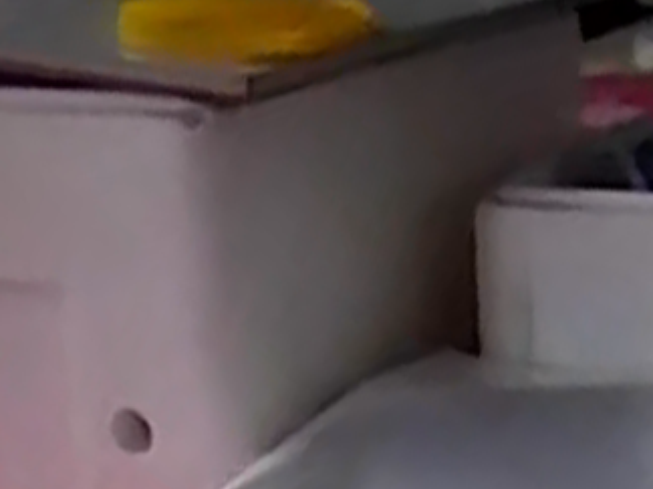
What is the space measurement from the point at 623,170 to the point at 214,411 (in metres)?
0.30

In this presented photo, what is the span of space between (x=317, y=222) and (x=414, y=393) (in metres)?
0.10

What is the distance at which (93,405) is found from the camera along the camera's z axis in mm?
773

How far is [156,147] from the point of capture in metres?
0.71

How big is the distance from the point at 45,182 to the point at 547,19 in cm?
36.1

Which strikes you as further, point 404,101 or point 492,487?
point 404,101

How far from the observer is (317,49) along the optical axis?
0.77m

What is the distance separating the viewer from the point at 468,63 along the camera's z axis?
2.749ft

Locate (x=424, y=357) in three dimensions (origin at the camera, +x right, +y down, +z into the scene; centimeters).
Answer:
(5.0, 5.8, 81.2)

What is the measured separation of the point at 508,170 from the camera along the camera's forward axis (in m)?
0.85

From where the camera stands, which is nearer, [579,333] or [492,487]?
[492,487]

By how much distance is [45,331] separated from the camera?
0.77 m

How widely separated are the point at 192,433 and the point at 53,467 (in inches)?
3.28

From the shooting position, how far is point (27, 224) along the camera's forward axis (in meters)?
0.74

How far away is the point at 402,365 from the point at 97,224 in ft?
0.58

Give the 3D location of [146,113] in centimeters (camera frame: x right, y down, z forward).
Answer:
(-7.8, -5.7, 70.2)

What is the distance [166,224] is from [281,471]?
0.12 m

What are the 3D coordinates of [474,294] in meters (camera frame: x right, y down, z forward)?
(0.078, 0.027, 0.839)

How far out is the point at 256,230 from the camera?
748 millimetres

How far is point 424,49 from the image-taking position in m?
0.81
